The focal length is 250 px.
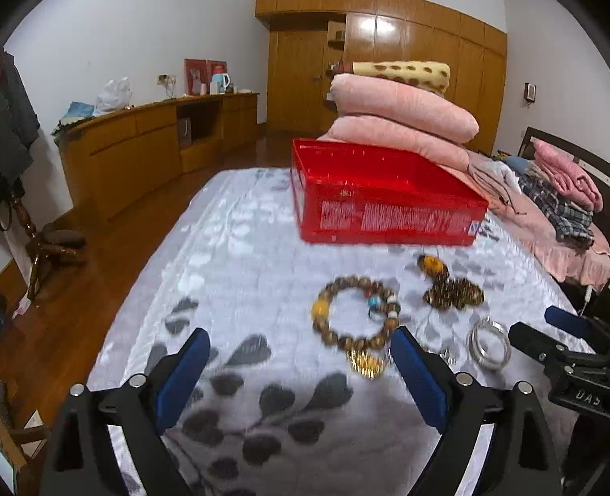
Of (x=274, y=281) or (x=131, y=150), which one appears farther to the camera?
(x=131, y=150)

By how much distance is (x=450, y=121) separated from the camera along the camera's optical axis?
0.768 meters

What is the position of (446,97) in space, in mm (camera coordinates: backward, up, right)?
(-2398, 2038, 1895)

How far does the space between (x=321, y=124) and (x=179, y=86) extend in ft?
7.577

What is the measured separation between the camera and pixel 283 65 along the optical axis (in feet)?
10.177

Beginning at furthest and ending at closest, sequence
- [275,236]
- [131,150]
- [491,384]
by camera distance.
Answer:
1. [131,150]
2. [275,236]
3. [491,384]

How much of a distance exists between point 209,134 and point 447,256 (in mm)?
2349

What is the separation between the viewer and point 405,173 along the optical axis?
1.473 feet

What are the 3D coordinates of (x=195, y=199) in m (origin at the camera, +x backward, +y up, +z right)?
(-0.335, 0.074, -0.163)

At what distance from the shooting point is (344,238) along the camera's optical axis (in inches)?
10.08

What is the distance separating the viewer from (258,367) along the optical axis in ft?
0.462

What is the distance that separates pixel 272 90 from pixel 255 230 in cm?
407.0

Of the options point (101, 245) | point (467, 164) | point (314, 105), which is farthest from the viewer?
point (314, 105)

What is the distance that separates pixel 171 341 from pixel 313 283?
0.126 meters

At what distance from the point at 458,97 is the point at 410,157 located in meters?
3.249

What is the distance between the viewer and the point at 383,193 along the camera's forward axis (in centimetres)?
22.9

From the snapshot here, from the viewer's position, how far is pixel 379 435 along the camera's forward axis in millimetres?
106

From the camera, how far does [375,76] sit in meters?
0.814

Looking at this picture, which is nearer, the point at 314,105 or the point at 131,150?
the point at 131,150

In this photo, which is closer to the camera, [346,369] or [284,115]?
[346,369]

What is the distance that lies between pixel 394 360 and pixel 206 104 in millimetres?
2431

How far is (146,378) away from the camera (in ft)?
0.202

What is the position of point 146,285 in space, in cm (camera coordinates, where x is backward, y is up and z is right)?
(-18.7, -3.3, -14.4)
